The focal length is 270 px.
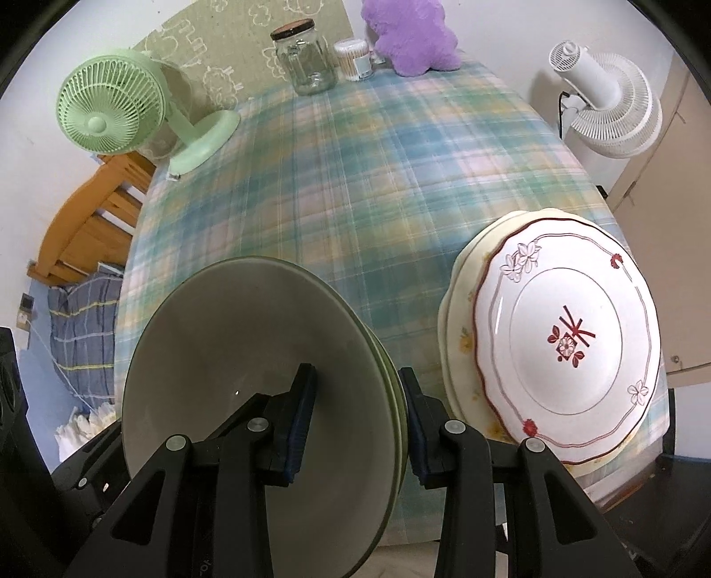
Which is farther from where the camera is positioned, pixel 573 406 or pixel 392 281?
pixel 392 281

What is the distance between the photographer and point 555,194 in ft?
0.714

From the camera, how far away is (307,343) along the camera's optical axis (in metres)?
0.111

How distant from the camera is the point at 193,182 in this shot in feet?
1.219

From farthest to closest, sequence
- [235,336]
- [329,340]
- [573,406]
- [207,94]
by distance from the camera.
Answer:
[207,94] > [573,406] > [235,336] > [329,340]

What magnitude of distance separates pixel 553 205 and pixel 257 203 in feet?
1.113

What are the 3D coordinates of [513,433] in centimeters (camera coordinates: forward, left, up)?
(13.4, -9.8, -7.9)

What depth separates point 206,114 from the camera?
43.3 cm

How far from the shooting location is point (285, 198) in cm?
29.6

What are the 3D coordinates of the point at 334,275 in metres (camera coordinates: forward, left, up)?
(0.251, 0.017, 0.026)

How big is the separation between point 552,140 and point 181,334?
1.401 ft

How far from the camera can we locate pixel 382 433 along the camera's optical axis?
0.065m

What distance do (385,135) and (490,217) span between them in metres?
0.169

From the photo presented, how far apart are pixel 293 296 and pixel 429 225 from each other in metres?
0.188

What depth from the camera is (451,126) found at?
0.275 m

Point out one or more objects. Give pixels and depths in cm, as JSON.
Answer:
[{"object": "red-trimmed white plate", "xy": [569, 347], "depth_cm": 15.7}, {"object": "plaid worktop", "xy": [378, 178], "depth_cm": 27.3}, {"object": "cream floral plate", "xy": [458, 329], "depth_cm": 17.0}]

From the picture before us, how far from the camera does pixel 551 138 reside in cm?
23.7

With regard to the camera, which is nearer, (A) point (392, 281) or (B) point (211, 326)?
(B) point (211, 326)
